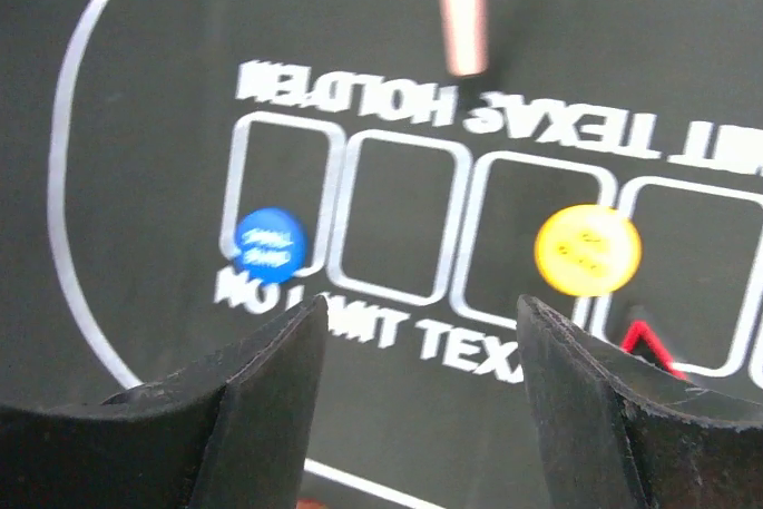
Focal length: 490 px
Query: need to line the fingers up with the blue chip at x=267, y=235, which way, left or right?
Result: left
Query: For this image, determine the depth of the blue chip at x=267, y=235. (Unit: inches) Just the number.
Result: 12.0
